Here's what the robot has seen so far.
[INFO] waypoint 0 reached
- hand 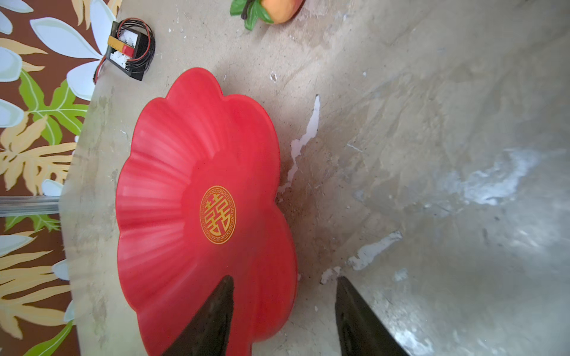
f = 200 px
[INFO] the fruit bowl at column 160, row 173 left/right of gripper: left
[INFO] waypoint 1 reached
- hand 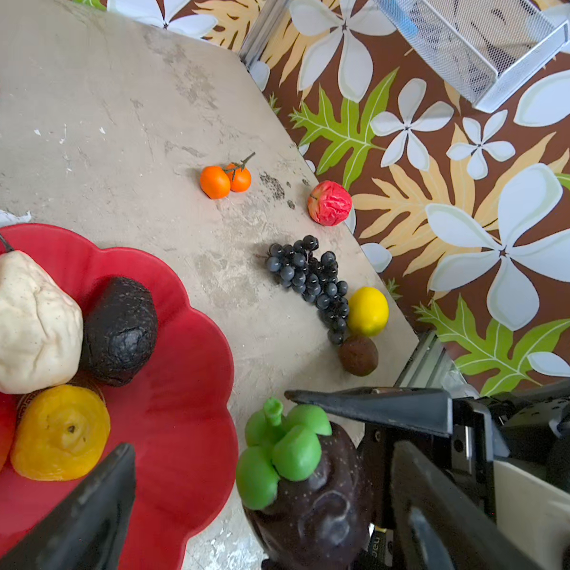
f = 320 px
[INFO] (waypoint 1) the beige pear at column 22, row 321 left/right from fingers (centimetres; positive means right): -14.8
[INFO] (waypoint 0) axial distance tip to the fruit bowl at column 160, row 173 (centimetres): 16.4
